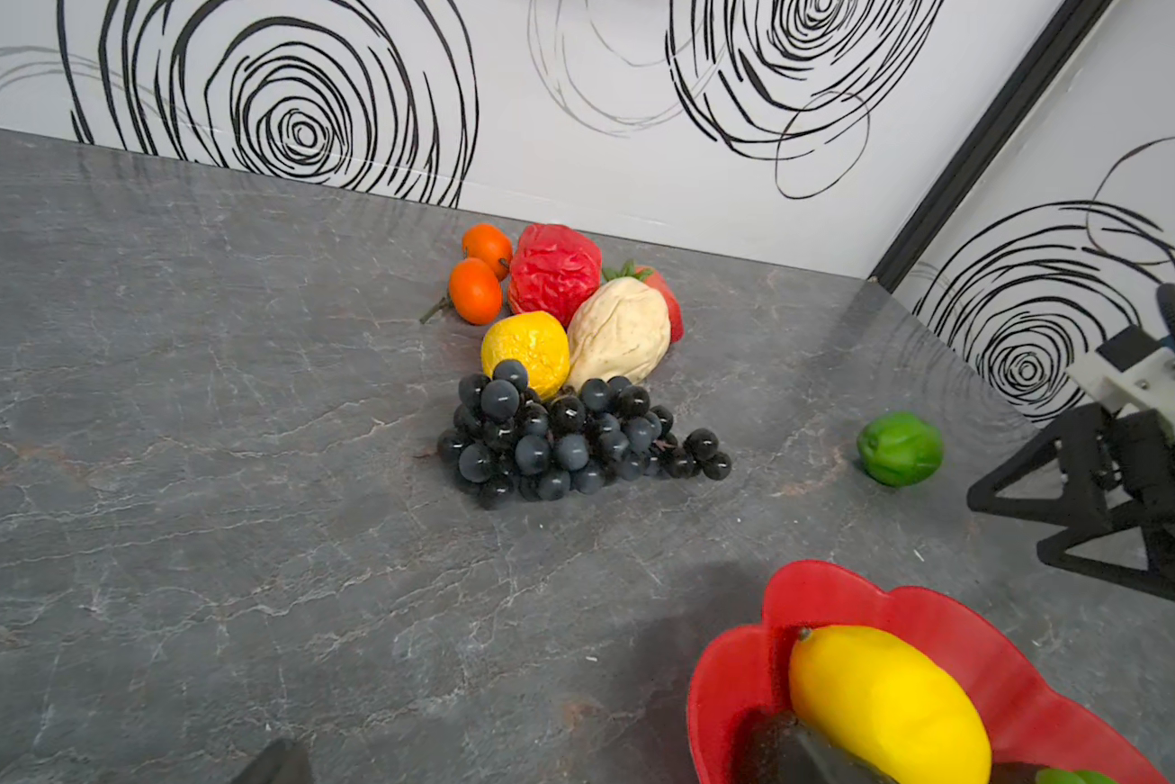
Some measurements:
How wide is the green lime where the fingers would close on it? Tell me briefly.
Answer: 5.9 cm wide.
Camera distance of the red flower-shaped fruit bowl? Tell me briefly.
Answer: About 29.2 cm from the camera.
